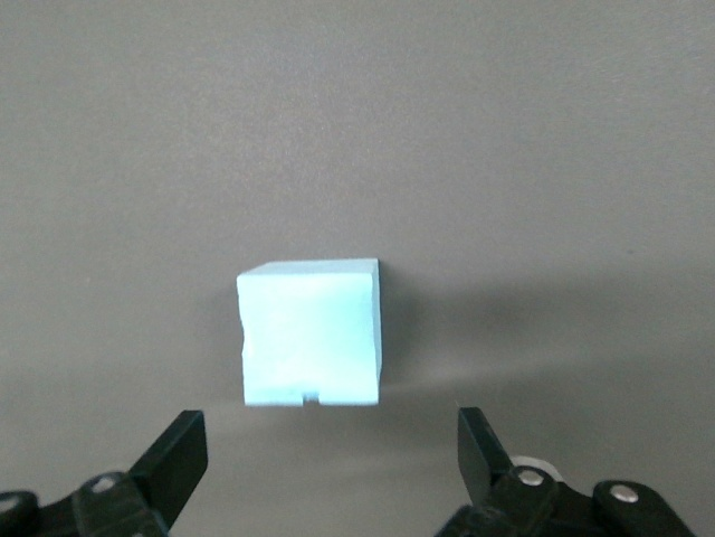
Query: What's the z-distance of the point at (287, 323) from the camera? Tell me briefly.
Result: 194 millimeters.
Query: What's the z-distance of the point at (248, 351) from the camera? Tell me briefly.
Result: 197 millimeters.
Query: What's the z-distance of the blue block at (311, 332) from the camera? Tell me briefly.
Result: 194 millimeters.
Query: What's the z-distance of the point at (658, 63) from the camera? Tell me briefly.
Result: 221 millimeters.
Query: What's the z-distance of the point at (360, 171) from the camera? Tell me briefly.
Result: 236 millimeters.
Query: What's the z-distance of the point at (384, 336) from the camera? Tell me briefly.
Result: 247 millimeters.
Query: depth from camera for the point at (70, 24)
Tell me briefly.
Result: Somewhere near 236 millimeters.
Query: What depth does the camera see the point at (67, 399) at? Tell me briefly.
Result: Its depth is about 263 millimeters.
